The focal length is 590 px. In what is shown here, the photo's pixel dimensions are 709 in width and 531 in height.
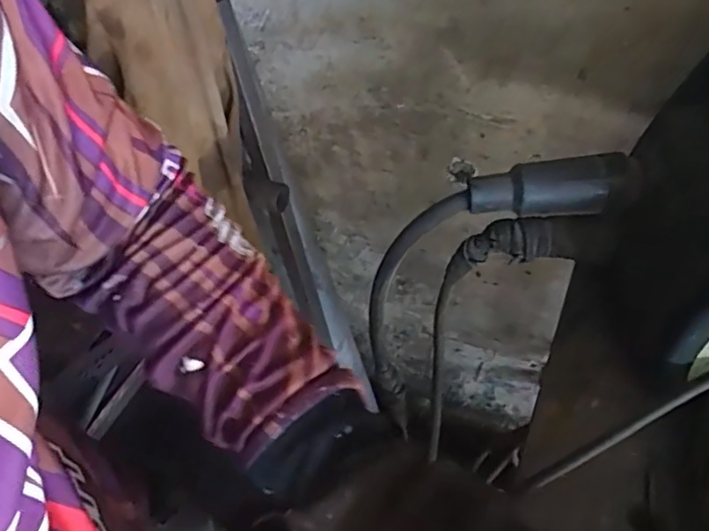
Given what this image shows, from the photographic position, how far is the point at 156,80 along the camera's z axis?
48.3 centimetres

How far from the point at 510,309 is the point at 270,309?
583 millimetres

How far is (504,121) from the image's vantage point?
61.4 cm

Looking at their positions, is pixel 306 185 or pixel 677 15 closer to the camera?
pixel 677 15

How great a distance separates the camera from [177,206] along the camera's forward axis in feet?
1.02

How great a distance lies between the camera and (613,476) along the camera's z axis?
351 millimetres

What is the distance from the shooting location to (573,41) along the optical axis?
1.705ft

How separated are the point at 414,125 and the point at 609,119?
20.5 cm

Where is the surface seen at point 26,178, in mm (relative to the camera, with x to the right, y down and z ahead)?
(-135, -36, 241)

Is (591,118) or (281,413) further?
(591,118)

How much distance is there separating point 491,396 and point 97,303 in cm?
79.9

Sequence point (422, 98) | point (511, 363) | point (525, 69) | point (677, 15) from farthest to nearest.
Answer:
point (511, 363) → point (422, 98) → point (525, 69) → point (677, 15)

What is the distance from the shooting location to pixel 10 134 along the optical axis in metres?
0.23

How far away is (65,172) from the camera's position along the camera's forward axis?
253 millimetres

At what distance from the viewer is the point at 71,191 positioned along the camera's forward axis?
0.847 feet

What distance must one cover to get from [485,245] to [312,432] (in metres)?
0.20

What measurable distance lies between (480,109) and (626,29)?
0.16 m

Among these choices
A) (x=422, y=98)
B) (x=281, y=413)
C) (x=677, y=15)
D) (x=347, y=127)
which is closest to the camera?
(x=281, y=413)

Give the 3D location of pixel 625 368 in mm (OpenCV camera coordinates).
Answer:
(175, 67, 378)

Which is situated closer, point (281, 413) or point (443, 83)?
point (281, 413)

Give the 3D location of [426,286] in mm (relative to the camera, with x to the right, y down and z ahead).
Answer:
(107, 31, 878)

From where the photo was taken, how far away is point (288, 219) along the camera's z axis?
27.96 inches
